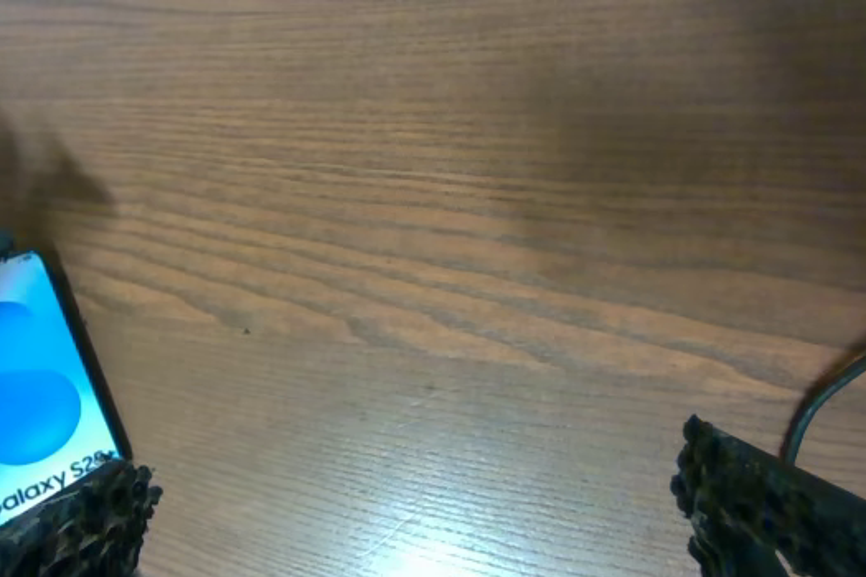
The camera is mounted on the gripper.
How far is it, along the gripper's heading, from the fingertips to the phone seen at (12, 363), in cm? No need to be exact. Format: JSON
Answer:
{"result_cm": 18}
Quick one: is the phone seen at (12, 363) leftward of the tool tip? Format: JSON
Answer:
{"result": true}
